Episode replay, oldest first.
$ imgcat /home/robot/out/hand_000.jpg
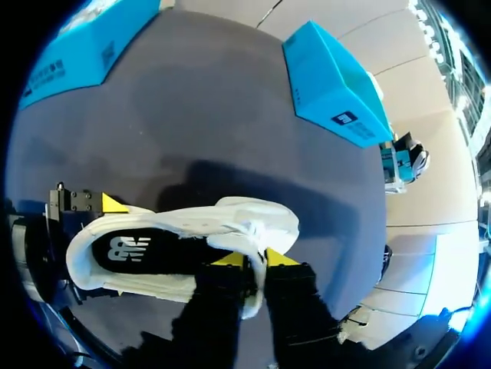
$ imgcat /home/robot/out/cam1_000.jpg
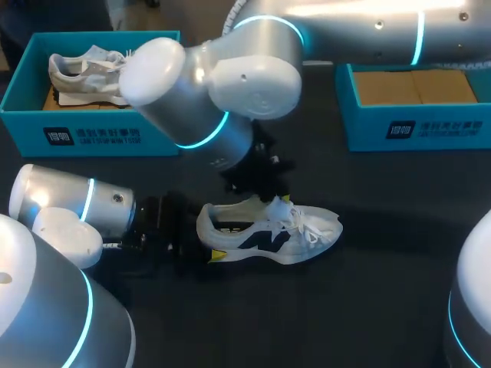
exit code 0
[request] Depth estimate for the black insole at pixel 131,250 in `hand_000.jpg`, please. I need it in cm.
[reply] Close to 13.2 cm.
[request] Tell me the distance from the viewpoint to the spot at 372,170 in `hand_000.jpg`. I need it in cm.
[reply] Estimated at 55.1 cm.
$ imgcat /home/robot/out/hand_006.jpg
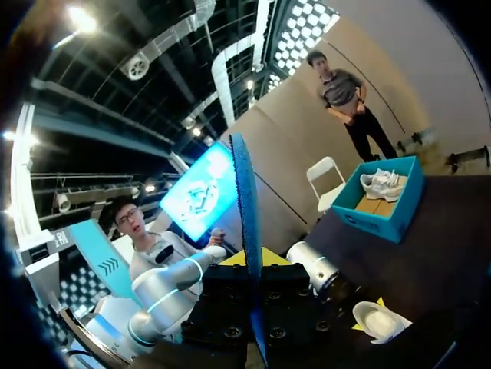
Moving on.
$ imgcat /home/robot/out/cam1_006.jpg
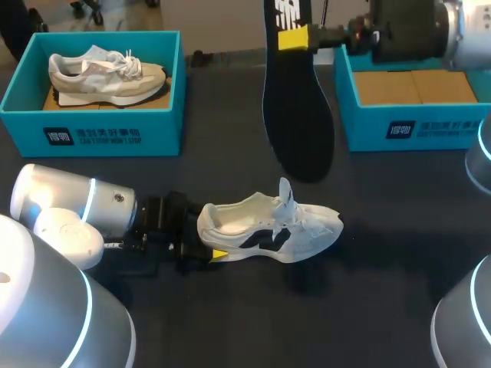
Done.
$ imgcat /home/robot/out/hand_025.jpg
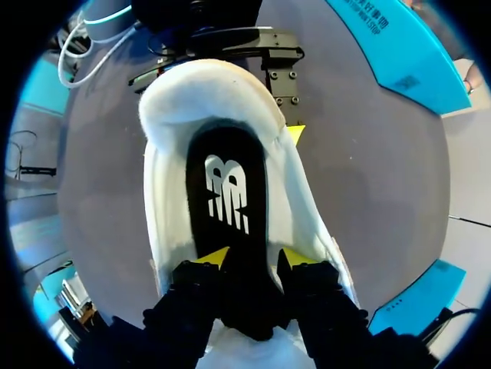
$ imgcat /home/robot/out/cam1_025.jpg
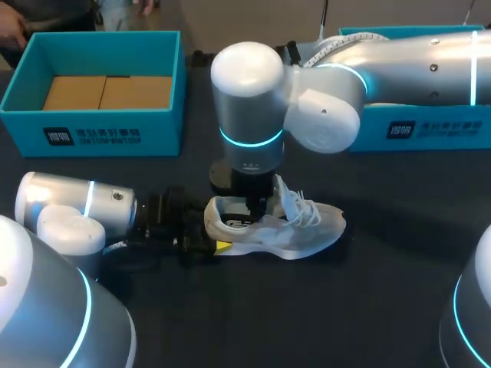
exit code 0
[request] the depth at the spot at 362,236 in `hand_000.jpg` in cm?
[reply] Around 45.4 cm.
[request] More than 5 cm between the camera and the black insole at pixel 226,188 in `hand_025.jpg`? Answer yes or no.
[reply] Yes.
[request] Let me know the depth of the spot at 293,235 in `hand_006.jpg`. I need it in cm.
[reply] The spot at 293,235 in `hand_006.jpg` sits about 219.7 cm away.
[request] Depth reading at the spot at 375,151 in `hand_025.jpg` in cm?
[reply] Somewhere near 16.3 cm.
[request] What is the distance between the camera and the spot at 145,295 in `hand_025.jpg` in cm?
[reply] That's 15.7 cm.
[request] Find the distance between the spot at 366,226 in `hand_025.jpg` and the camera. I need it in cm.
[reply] The camera is 16.8 cm from the spot at 366,226 in `hand_025.jpg`.
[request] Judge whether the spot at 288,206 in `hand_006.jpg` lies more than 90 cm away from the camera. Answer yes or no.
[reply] Yes.
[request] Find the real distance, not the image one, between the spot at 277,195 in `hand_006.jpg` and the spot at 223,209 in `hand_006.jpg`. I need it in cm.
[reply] Close to 73.6 cm.
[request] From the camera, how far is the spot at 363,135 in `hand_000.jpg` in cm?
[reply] Approximately 39.7 cm.
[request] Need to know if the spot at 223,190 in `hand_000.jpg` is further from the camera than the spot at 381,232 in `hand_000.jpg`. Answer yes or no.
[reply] No.
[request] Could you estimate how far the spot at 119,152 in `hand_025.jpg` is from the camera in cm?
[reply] Approximately 14.5 cm.
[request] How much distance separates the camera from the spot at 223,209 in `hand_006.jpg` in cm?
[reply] 181.3 cm or so.
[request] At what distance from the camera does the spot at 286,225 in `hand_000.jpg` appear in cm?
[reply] I'd say 21.4 cm.
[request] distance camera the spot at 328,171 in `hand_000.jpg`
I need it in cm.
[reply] That's 37.1 cm.
